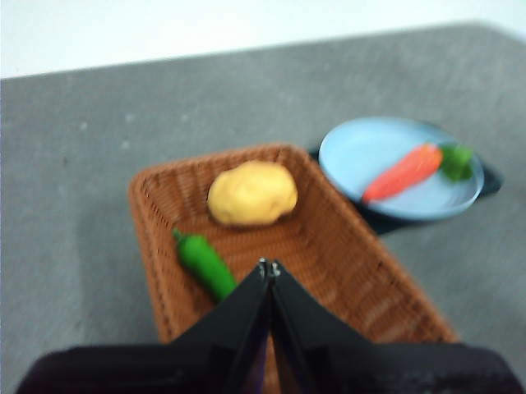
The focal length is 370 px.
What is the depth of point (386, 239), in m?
0.42
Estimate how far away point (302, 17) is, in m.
0.80
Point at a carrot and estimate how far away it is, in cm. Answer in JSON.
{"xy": [403, 171], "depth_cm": 46.6}
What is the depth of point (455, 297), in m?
0.36
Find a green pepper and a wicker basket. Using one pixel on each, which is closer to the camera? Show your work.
Green pepper: at (206, 263), depth ≈ 32.5 cm
Wicker basket: at (149, 193), depth ≈ 37.1 cm
Comparison: 32.5 < 37.1
Answer: green pepper
